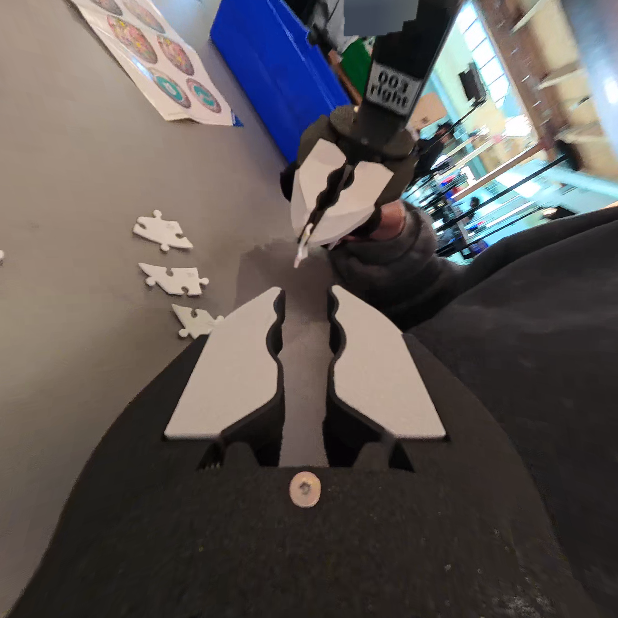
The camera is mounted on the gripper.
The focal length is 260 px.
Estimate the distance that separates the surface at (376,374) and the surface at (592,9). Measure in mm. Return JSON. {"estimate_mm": 4601}
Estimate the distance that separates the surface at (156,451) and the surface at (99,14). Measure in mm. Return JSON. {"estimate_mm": 395}
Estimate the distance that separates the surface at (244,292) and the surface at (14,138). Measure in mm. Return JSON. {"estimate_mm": 165}
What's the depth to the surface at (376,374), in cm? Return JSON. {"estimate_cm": 7.8}
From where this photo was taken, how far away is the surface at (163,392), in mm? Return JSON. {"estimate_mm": 72}
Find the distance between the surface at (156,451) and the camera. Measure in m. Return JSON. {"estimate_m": 0.059}
